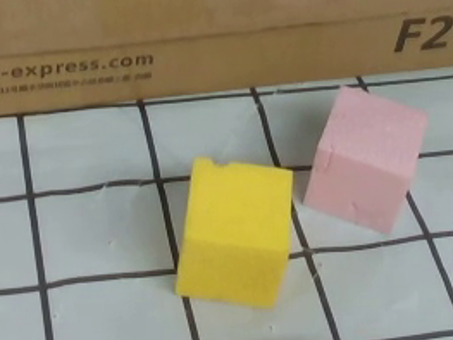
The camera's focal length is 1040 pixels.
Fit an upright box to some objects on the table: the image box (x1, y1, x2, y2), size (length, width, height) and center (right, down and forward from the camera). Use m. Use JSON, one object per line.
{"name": "yellow cube", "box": [176, 159, 293, 307], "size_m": [0.037, 0.036, 0.038], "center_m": [0.003, 0.025, 0.382]}
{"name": "pink cube", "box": [305, 88, 427, 233], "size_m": [0.037, 0.036, 0.037], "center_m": [0.055, -0.002, 0.414]}

